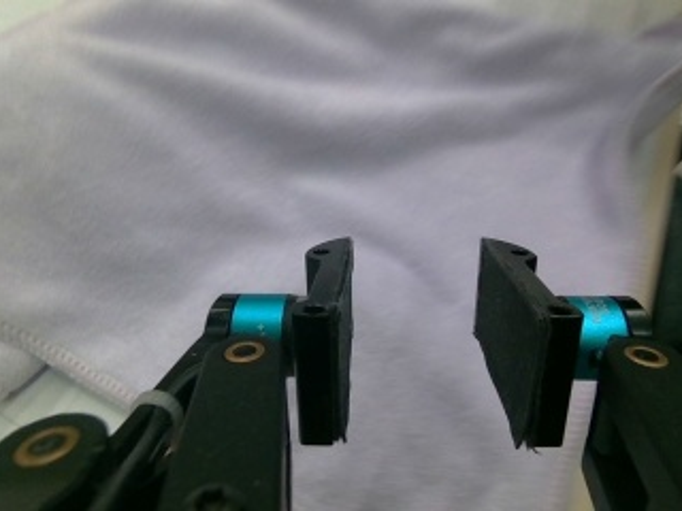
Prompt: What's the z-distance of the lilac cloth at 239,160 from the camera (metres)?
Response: 0.224 metres.

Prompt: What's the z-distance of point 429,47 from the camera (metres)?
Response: 0.256 metres.

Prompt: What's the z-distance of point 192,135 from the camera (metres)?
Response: 0.224 metres.

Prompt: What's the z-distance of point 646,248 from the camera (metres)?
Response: 0.199 metres.

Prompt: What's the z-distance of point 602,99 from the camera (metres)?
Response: 0.244 metres.

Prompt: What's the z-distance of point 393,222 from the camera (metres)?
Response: 0.209 metres.

